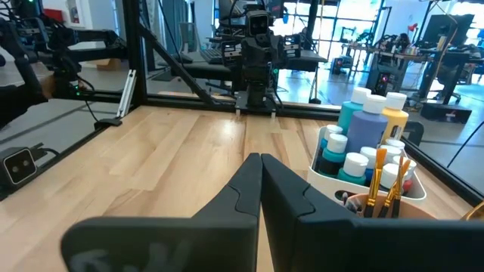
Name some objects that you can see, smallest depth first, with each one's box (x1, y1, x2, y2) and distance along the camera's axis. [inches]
1. paintbrush: [392, 156, 410, 218], 7.2 in
2. paintbrush: [364, 149, 387, 218], 7.4 in
3. white plastic bin: [307, 127, 427, 206], 12.1 in
4. teal paint bottle: [337, 153, 368, 186], 12.2 in
5. purple paint bottle: [346, 95, 388, 153], 13.7 in
6. teal paint bottle: [318, 134, 348, 178], 14.6 in
7. yellow paint bottle: [382, 92, 408, 143], 14.7 in
8. teal paint bottle: [337, 87, 371, 135], 15.4 in
9. black computer monitor: [423, 14, 474, 46], 142.4 in

